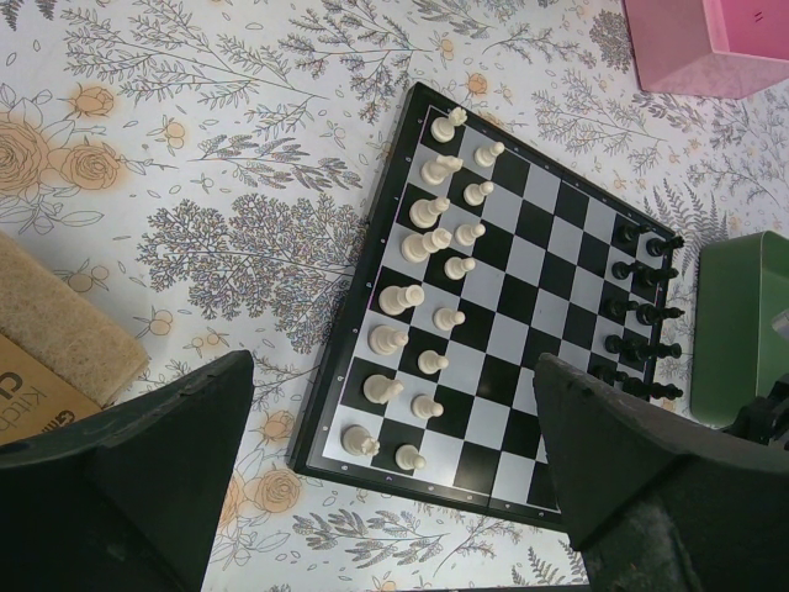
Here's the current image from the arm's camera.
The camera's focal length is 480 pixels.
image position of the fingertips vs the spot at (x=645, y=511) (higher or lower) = higher
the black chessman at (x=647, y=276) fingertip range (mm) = 349
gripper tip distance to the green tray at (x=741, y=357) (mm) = 409
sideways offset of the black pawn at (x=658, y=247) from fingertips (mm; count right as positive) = +233
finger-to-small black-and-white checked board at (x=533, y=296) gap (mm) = 245
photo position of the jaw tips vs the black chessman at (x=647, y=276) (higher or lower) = lower
